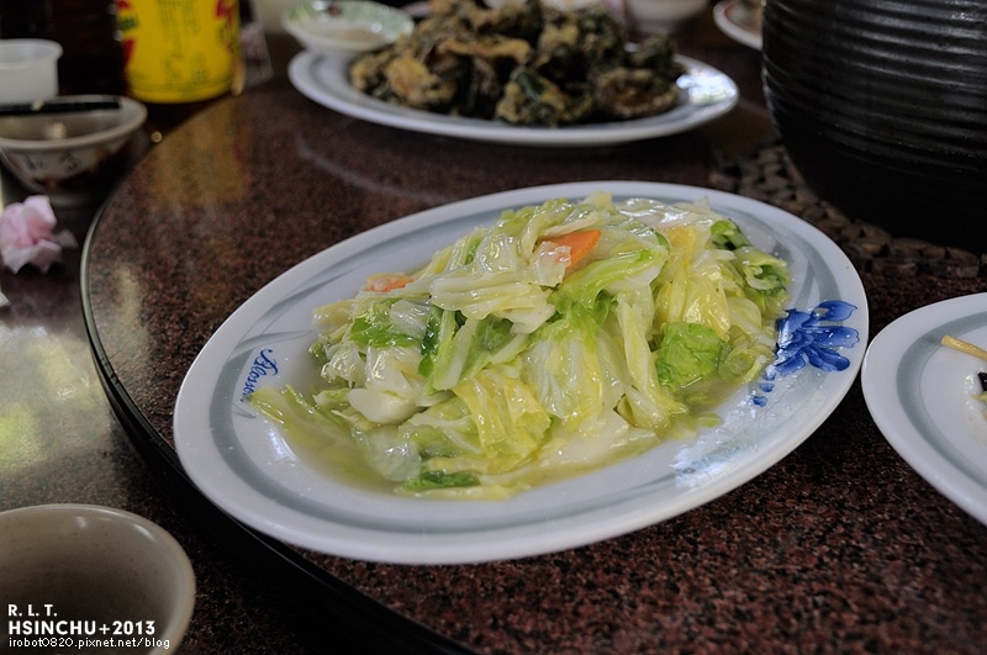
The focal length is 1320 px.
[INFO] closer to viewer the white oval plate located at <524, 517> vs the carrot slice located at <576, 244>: the white oval plate
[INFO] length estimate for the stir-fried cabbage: 23 cm
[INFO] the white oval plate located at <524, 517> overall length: 27 cm
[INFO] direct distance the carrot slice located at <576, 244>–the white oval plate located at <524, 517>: 14 cm
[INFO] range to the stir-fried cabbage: 56 cm
